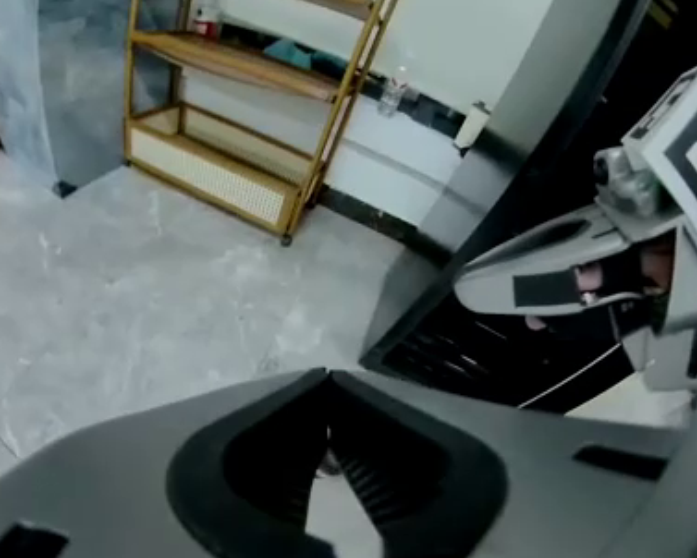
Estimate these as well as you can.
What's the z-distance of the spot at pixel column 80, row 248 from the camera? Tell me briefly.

Maybe 555 millimetres.

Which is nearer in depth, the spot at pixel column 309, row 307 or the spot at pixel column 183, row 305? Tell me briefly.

The spot at pixel column 183, row 305, I think.

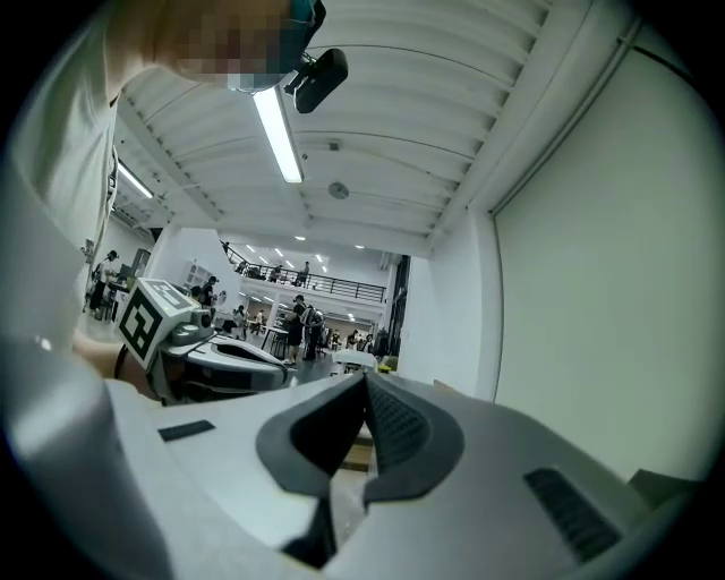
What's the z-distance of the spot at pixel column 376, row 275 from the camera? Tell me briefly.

Maybe 4957 millimetres.

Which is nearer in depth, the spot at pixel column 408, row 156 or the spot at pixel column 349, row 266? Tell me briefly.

The spot at pixel column 408, row 156, I think.

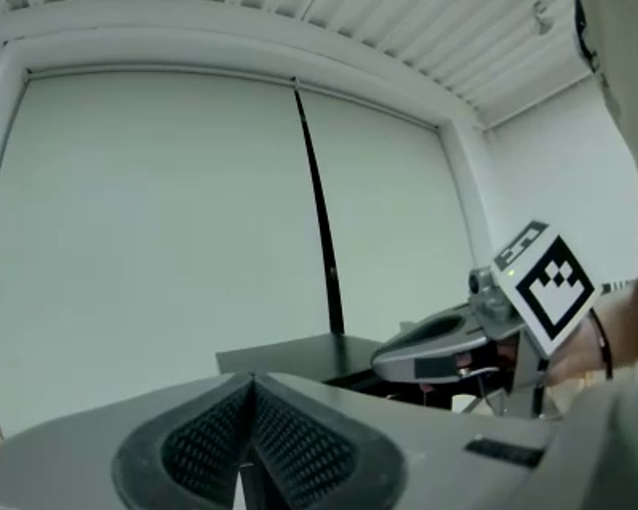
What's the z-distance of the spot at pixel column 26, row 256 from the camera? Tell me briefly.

Maybe 550 millimetres.

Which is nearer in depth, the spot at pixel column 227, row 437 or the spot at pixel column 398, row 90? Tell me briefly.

The spot at pixel column 227, row 437, I think.

